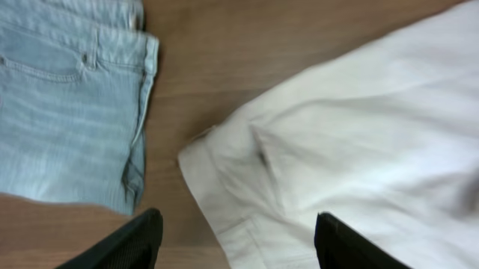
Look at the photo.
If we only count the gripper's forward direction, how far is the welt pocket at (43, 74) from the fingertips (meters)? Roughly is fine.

Close to 0.24 m.

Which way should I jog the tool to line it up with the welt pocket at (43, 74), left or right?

For the welt pocket at (43, 74), it's left.

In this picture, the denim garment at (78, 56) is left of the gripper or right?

The denim garment at (78, 56)? left.

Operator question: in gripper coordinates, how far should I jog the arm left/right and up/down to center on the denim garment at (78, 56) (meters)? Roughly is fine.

You'd move 0.20 m to the left and 0.03 m up.

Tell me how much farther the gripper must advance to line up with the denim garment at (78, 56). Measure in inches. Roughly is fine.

The denim garment at (78, 56) is 9 in ahead.

